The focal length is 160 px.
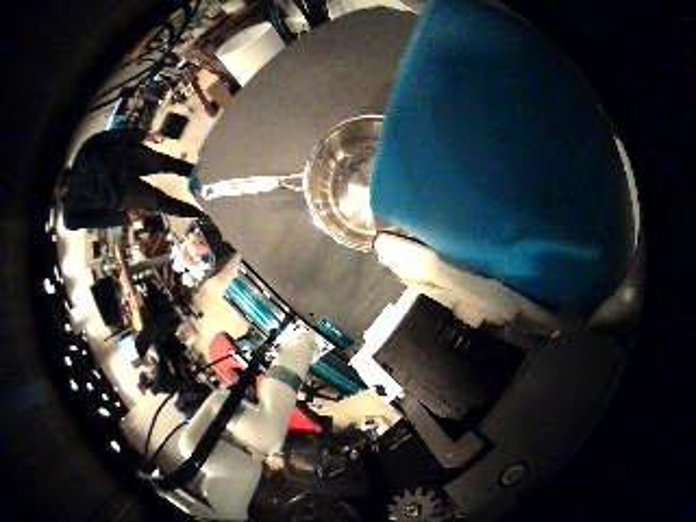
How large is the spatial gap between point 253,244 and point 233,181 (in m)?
0.168

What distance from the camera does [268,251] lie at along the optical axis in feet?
1.101

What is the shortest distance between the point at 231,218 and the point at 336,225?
0.896ft

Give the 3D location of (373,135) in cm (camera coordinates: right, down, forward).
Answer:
(4.2, -19.4, 22.4)

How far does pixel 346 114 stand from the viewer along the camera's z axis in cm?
25.5

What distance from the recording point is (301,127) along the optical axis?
0.271 m

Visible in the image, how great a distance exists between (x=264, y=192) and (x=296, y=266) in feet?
0.559

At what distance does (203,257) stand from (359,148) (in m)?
1.526

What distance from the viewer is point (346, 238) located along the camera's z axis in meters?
0.222

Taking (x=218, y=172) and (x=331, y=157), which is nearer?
(x=331, y=157)

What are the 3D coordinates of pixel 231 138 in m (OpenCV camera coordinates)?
(-0.279, -0.292, 0.291)

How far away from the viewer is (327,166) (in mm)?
246

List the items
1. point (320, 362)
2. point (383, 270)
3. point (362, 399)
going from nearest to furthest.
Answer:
point (383, 270) → point (320, 362) → point (362, 399)

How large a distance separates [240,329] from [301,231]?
2436 millimetres

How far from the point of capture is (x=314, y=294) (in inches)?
13.47

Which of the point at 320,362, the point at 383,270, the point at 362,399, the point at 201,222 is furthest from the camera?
the point at 362,399

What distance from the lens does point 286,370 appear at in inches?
13.87

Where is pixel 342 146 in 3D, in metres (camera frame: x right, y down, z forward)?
(-0.006, -0.179, 0.235)

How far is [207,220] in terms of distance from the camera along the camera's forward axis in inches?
47.92

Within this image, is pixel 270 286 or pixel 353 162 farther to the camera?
pixel 270 286

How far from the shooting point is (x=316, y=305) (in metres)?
0.347

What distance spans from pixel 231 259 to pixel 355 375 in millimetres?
1883

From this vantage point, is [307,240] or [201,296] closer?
[307,240]
